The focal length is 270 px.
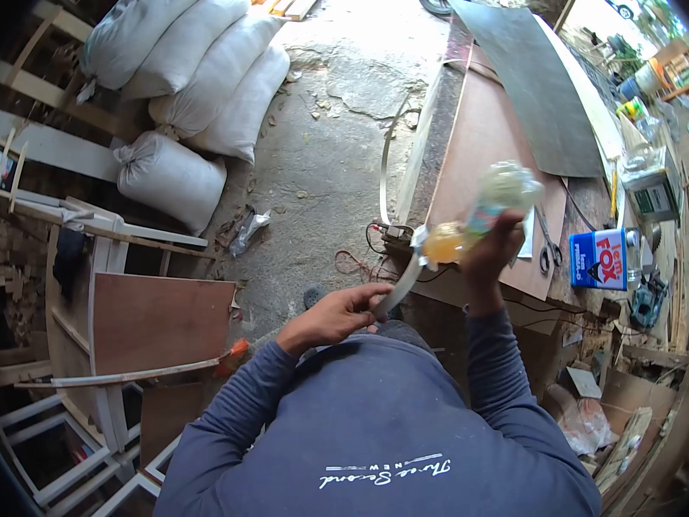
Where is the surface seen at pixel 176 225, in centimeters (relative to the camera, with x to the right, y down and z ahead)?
(-97.8, -19.5, 130.6)

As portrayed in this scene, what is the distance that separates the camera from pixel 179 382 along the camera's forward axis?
156.1 cm

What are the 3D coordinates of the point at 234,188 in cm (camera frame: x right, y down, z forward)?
(-66.3, -41.9, 145.0)

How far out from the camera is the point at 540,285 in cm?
59.5

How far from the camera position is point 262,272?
1.45m

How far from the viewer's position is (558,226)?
1.972 feet

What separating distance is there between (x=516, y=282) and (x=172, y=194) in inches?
55.02

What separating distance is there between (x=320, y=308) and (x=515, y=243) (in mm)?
268

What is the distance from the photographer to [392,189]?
1397 millimetres

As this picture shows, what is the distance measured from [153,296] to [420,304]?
1.36 m

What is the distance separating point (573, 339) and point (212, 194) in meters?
2.62

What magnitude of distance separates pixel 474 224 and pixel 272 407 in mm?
368

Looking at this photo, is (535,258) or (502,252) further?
(535,258)

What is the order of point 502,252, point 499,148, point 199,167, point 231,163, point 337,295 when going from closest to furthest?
point 502,252 < point 337,295 < point 499,148 < point 199,167 < point 231,163

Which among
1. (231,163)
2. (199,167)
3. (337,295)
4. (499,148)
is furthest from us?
(231,163)

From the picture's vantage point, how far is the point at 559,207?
600 mm

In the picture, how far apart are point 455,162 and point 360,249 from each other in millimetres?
866

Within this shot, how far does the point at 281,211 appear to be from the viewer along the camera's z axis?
1.45m

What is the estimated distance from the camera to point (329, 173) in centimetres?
142.8

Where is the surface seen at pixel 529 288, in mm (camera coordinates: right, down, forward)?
(507, 82, 597)

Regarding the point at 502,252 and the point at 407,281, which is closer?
the point at 502,252

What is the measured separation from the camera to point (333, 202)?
1.43 m

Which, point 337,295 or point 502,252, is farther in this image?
point 337,295
